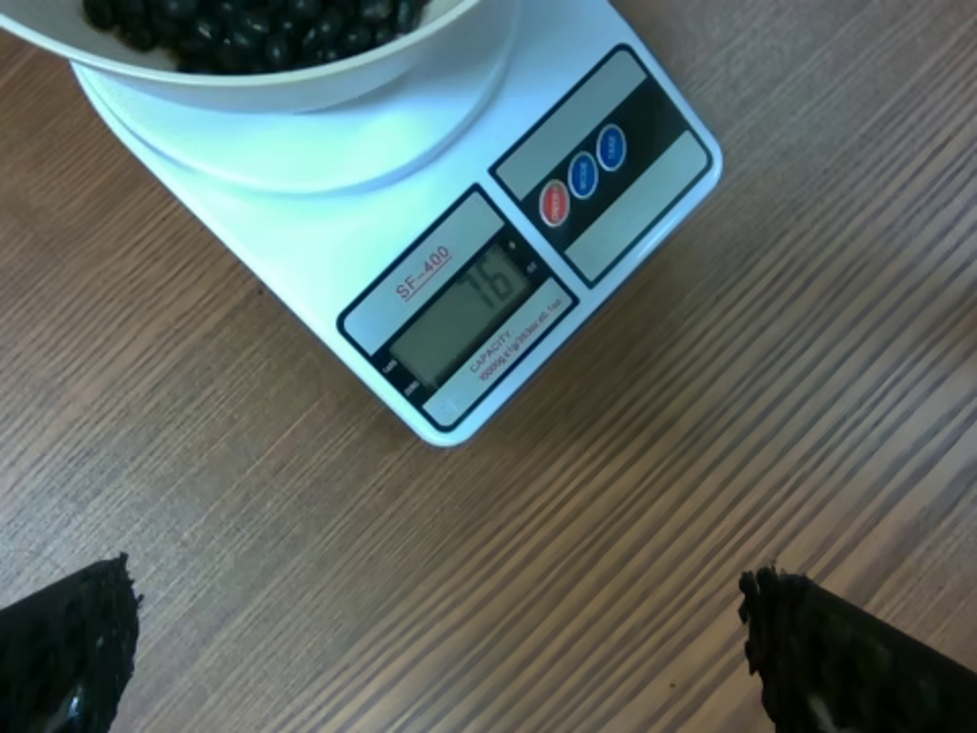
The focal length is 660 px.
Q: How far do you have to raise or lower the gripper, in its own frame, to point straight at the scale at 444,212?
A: Go 2.2 cm up.
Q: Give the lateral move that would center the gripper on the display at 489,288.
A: Estimate: 1.1 cm to the right.
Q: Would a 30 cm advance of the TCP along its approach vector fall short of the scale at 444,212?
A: no
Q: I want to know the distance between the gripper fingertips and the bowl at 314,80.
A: It's 10.7 cm.
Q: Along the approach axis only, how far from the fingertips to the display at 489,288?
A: 14.6 cm along the approach axis.
